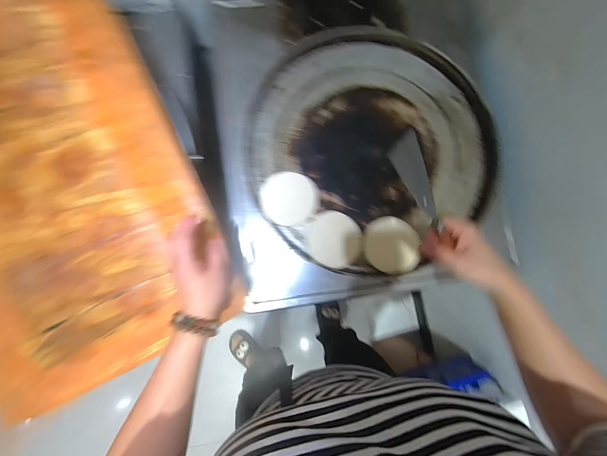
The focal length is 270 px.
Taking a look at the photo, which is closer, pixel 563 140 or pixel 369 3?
pixel 563 140

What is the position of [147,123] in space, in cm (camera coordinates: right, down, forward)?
(-27.5, -18.5, 48.3)

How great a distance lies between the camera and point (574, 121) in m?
0.461

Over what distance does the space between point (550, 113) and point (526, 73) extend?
13.2 centimetres

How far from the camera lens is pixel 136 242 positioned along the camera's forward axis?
0.474m

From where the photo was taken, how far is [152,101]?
0.487 m

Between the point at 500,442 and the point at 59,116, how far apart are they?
70.6 centimetres

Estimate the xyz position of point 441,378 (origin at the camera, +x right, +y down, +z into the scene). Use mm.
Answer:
(430, 472, 856)

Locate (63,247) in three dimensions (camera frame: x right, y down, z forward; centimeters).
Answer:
(-40.3, 3.3, 46.0)

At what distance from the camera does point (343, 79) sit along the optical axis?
0.630 m

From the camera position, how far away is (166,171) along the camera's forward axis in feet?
1.581

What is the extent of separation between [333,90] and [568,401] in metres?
0.641

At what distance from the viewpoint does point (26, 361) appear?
0.446m

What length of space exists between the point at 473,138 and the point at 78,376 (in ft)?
2.945

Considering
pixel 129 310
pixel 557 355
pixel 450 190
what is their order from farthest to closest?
1. pixel 450 190
2. pixel 129 310
3. pixel 557 355

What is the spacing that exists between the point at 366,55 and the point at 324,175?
0.314 meters

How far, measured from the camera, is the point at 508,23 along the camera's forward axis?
62.4 cm

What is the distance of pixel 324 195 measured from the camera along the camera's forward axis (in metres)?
0.577

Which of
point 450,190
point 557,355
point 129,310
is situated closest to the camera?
point 557,355

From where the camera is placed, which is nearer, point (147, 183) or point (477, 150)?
point (147, 183)

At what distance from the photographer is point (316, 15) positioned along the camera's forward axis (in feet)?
2.228

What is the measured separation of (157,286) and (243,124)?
36.0cm
